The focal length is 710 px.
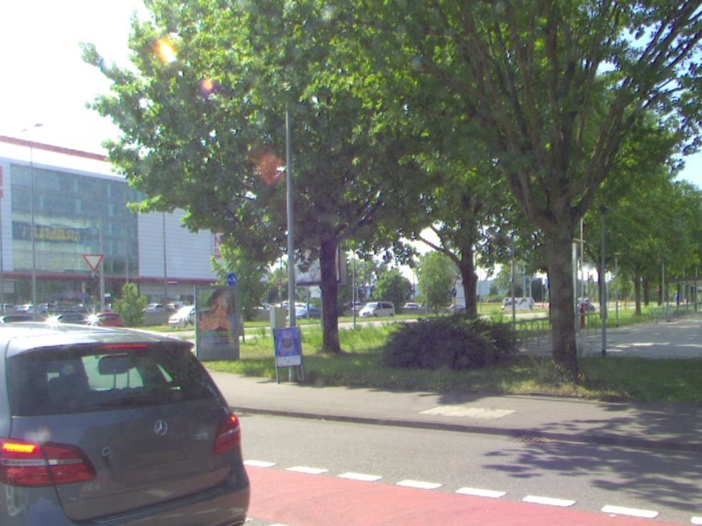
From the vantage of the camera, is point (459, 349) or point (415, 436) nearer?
point (415, 436)

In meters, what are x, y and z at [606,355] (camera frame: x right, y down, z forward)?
(7.12, 2.47, 19.15)

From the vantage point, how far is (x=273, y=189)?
21051mm

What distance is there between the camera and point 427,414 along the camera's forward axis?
1177cm

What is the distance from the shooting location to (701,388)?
1254cm

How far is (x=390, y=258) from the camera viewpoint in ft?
94.9

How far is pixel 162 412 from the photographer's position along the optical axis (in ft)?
12.8

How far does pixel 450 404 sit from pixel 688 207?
184 ft

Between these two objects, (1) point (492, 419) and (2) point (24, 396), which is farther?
(1) point (492, 419)

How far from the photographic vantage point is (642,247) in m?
49.3

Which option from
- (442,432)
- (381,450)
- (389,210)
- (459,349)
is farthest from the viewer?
(389,210)

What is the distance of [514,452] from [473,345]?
9.14 m

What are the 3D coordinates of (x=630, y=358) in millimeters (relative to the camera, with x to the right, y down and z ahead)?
(7588, 2480, 18613)

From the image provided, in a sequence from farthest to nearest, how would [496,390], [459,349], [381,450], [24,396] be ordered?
[459,349], [496,390], [381,450], [24,396]

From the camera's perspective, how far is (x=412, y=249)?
28656 mm

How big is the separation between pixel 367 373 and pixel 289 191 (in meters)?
4.96

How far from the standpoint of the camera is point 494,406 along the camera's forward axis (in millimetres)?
12310

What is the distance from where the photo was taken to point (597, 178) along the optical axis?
541 inches

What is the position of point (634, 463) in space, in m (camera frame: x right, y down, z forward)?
(3.32, 2.25, 7.91)

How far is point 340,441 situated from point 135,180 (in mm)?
14481

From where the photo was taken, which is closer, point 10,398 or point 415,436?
point 10,398

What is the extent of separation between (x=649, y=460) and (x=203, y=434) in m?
6.04

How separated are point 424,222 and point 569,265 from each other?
14.3 m
